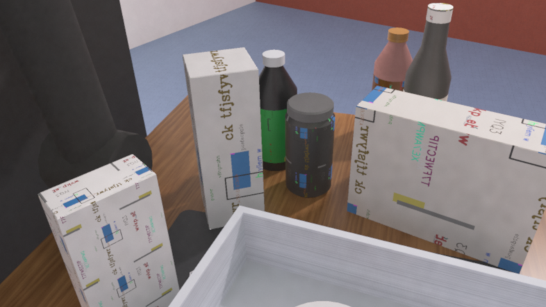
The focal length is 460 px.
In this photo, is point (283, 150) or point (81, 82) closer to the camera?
point (81, 82)

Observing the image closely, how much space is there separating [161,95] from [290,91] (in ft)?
7.74

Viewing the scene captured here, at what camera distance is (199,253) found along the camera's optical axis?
548 millimetres

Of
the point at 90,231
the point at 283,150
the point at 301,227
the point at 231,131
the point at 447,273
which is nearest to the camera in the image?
the point at 90,231

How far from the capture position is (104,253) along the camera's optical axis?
378 mm

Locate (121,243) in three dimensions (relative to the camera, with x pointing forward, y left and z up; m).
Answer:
(0.386, 0.127, -0.075)

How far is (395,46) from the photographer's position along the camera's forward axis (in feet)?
2.25

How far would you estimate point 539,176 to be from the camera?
0.44 meters

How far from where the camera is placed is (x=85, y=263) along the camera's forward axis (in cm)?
37.0

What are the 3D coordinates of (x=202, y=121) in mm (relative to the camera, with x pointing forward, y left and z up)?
(497, 76, 35)

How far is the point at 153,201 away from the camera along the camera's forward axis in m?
0.39

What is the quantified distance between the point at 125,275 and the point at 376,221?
1.048 feet

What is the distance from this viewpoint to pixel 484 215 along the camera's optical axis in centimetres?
49.7

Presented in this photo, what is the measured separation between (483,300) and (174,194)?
40.5 cm

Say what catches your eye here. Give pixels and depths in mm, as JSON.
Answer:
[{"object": "jar", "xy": [309, 144], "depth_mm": 576}, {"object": "bottle", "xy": [274, 108], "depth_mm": 626}, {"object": "box", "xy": [453, 174], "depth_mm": 494}]

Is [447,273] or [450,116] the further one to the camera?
[450,116]

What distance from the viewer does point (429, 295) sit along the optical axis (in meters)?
0.46

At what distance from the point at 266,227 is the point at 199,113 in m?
0.14
